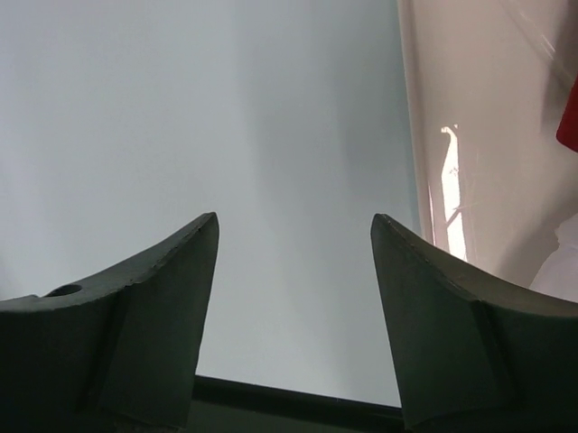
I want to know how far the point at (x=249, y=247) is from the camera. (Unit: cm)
~31.6 centimeters
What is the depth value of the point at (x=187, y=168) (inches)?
~12.9 inches
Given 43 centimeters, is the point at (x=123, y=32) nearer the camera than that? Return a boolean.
true
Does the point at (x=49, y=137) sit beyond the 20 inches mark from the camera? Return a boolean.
false
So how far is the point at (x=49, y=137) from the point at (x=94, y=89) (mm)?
~91 millimeters
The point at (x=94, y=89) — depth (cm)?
~35.7 centimeters
